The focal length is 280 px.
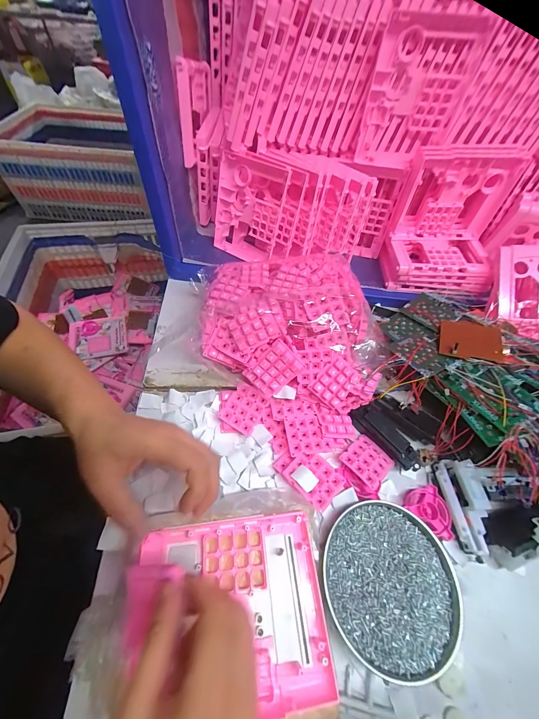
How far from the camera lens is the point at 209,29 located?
44.6 centimetres

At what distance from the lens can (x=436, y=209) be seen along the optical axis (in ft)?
1.541

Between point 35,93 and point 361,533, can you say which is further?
point 35,93

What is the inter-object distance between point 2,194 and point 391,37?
2.337 meters

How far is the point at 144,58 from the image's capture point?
1.020 feet

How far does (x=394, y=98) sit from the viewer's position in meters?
0.401

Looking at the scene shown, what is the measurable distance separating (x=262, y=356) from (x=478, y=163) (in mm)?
439

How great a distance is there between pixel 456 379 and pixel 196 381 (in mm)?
354

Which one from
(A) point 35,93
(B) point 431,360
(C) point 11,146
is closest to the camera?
(B) point 431,360

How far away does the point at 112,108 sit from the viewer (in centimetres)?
177.7

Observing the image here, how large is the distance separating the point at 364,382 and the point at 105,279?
1.227 m

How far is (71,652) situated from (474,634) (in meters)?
0.373

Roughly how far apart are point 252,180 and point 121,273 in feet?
3.079

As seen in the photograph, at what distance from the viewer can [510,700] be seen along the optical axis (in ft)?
0.879

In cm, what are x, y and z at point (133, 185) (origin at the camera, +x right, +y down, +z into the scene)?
(-75.8, -96.8, 149.6)

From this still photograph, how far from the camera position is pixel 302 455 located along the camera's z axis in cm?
34.6

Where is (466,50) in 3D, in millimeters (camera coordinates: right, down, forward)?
(261, -409, 360)

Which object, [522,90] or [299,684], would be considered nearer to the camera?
[299,684]

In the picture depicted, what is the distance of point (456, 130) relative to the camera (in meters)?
0.427

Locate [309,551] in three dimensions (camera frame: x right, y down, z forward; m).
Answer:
(0.040, 0.194, 0.287)

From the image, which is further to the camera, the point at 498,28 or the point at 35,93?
the point at 35,93

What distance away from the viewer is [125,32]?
0.273 m

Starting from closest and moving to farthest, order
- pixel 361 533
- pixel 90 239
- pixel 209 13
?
pixel 361 533 < pixel 209 13 < pixel 90 239
